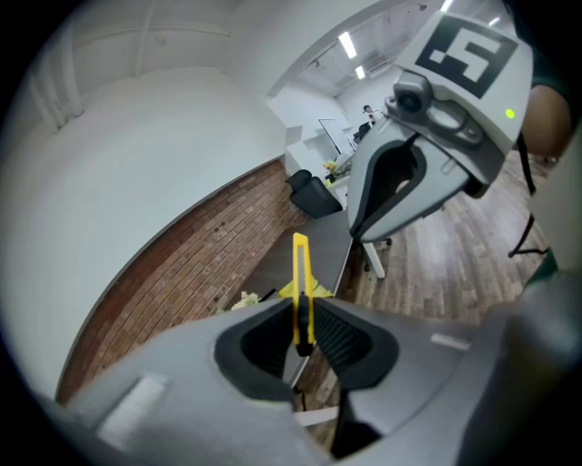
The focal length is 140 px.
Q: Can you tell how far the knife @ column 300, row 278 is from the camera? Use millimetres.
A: Depth: 129 mm.
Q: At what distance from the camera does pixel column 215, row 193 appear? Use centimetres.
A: Roughly 97.3 cm.
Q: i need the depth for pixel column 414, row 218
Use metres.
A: Looks like 0.081 m.
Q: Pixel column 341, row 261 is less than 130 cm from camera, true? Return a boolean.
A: True
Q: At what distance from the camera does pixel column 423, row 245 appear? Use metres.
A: The depth is 1.033 m.
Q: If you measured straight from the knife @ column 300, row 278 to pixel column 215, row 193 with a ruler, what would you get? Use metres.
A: I'd say 1.112 m.
